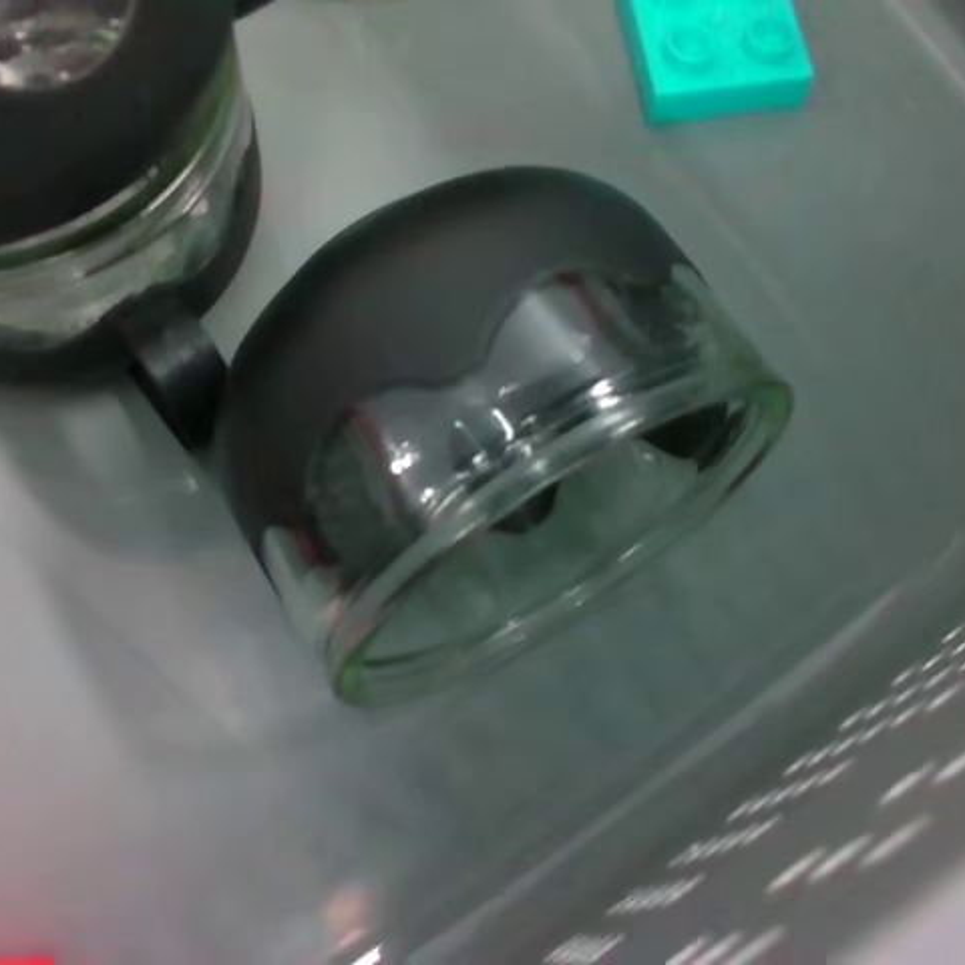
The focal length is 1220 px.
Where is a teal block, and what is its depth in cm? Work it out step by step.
Location: (712, 59)
Endpoints: (633, 63), (805, 41)
Apparent size = √((805 - 633)² + (63 - 41)²) = 173 px
True size ≈ 3.2 cm
Depth = focal length × true size / apparent size = 1220 × 3.2 / 173 = 22.6 cm
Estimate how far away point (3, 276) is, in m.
0.165
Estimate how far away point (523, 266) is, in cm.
15.0
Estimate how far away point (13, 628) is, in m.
0.200
